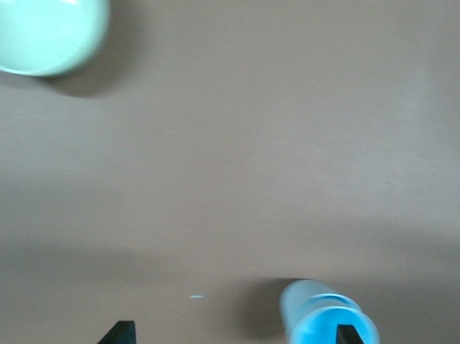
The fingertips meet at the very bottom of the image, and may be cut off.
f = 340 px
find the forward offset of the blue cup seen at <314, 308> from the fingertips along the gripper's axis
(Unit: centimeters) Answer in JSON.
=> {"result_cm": 15.8}
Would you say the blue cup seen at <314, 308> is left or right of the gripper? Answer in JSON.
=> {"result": "right"}
